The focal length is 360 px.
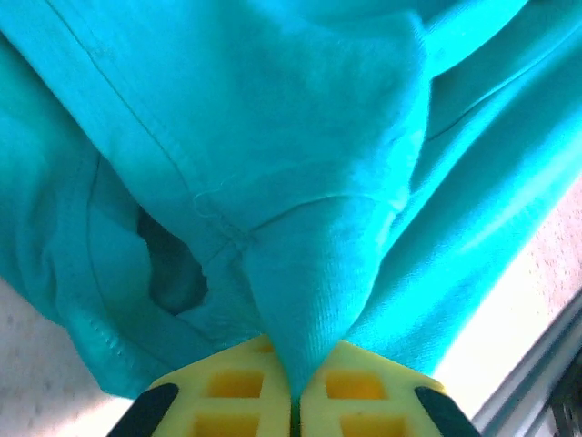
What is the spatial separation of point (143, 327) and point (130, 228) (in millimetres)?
34

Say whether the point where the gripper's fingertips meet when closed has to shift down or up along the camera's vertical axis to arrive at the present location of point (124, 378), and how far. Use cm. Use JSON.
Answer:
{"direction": "down", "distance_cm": 1.9}

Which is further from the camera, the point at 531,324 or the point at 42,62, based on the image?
the point at 531,324

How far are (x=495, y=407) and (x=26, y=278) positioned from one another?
0.310 m

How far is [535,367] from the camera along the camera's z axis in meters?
0.315

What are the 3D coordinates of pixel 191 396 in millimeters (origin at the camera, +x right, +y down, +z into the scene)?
(-17, 31, 60)

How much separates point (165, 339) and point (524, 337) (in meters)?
0.319

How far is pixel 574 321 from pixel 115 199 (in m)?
0.471

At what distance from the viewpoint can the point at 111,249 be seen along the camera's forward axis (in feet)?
0.386

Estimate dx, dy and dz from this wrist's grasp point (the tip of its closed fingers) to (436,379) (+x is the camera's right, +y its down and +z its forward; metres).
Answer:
(0.094, 0.071, 0.136)

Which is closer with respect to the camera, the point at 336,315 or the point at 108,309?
the point at 336,315

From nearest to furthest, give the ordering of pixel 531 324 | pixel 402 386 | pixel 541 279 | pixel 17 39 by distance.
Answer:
pixel 402 386 < pixel 17 39 < pixel 531 324 < pixel 541 279

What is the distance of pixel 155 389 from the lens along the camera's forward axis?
2.46 inches

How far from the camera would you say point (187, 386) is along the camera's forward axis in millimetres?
63

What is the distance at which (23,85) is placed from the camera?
11.6cm

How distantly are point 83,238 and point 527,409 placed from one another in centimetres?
35.9

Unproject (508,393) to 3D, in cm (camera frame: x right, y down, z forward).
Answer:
(17.4, 14.1, 28.0)

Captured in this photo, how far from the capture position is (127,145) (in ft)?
0.354

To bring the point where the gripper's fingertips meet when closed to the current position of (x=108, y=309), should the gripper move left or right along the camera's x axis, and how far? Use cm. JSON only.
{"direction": "left", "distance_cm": 6.2}

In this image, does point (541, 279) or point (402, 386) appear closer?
point (402, 386)

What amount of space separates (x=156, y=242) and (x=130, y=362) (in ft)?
0.138

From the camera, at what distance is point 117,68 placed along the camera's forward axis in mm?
107

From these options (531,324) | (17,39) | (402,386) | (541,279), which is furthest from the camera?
(541,279)

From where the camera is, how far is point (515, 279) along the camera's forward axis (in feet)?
1.035

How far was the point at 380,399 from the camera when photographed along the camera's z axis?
0.064 metres

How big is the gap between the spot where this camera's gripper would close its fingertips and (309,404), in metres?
0.035

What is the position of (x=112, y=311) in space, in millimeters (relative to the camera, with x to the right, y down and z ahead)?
(-59, 31, 117)
